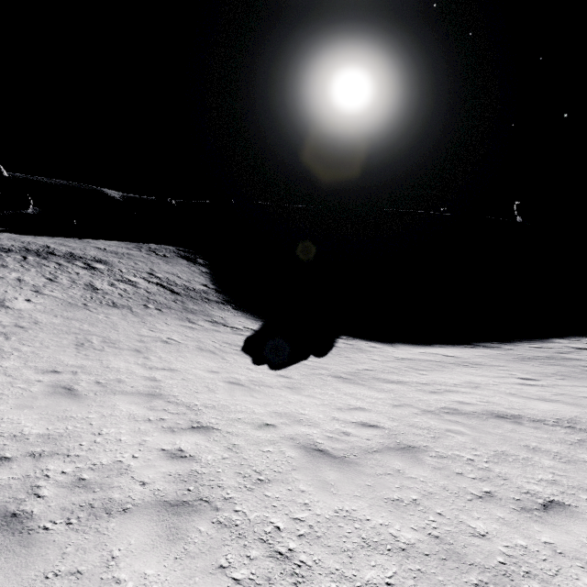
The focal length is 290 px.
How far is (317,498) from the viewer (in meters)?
3.97

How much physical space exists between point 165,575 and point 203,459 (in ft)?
6.22

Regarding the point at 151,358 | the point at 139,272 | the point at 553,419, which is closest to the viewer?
the point at 553,419

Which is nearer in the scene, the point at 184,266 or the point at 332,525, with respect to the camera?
the point at 332,525

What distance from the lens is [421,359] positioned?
1481 centimetres

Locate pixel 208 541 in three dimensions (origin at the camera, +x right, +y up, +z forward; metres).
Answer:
(-0.90, -2.63, 3.11)

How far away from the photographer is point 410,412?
7.95 metres

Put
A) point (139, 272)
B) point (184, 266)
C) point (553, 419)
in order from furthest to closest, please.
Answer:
point (184, 266), point (139, 272), point (553, 419)

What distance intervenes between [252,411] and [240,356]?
5.65 metres

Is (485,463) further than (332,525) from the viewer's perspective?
Yes

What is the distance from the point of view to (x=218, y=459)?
466 centimetres

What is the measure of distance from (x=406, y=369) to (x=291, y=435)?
873 cm

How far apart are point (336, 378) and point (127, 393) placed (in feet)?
22.5

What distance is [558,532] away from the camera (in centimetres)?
379

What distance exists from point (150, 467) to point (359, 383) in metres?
7.78

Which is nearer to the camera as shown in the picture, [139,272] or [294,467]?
[294,467]

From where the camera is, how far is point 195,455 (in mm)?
4691

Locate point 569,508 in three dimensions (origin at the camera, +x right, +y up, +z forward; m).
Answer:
(4.03, -3.14, 4.29)

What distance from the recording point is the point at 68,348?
31.4 feet

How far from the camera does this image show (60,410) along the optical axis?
575 centimetres

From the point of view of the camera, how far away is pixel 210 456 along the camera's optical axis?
471 centimetres

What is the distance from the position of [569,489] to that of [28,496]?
7.76 metres

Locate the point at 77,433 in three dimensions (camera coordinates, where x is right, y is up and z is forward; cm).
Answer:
(-363, -235, 494)
